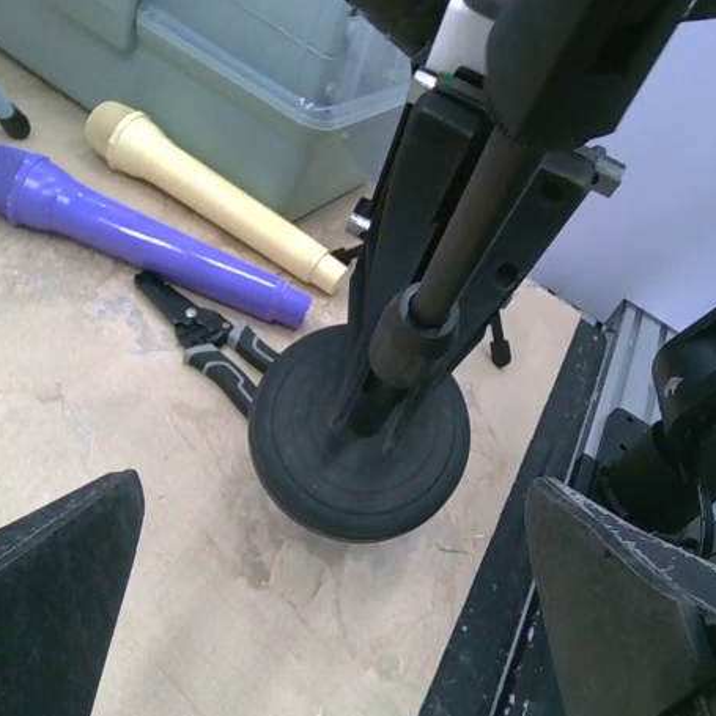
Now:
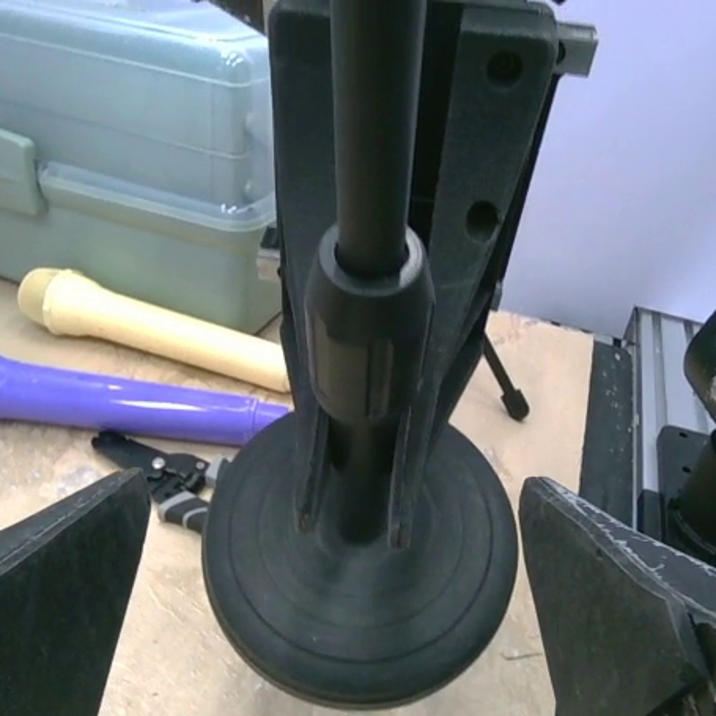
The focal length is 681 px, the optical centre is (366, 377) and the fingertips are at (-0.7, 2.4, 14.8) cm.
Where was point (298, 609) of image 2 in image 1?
[308, 465]
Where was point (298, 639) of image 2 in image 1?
[303, 483]
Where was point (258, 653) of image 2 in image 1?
[276, 485]
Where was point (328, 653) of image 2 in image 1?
[320, 498]
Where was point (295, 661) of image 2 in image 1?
[297, 496]
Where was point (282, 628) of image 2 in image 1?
[295, 474]
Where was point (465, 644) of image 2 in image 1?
[411, 519]
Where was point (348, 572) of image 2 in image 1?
[347, 451]
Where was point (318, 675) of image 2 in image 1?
[310, 509]
